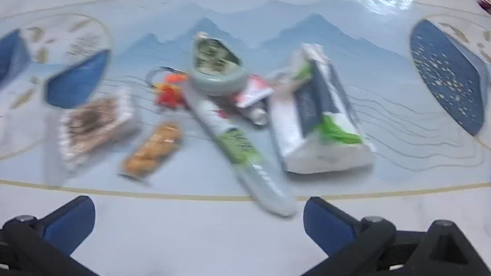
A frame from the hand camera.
Prompt: Pulling a blind down over this picture from the top, which disappears first: the snack packet at (156, 150) or the red toy? Return JSON.
Response: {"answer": "the red toy"}

Prompt: With only leftward moves allowed in the camera's view, which of the tissue pack or the red toy should be moved to close the gap between them? Return JSON.
Response: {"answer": "the tissue pack"}

Prompt: Ranking the objects by how close they appear to the image's bottom edge, closest first, does the red toy rank above the snack packet at (156, 150)? Return JSON.
Response: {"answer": "no"}

Prompt: If the camera had to dodge the red toy, which way should it dodge, left or right? Return JSON.
Response: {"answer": "right"}

